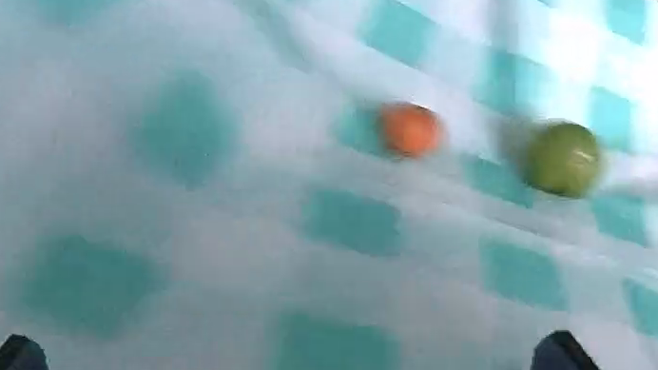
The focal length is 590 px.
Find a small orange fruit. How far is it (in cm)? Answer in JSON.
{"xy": [413, 131], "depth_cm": 41.4}
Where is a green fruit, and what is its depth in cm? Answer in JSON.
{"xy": [566, 153], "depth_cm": 41.6}
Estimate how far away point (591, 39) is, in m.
0.487
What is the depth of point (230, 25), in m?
0.333
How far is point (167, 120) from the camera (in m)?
0.312
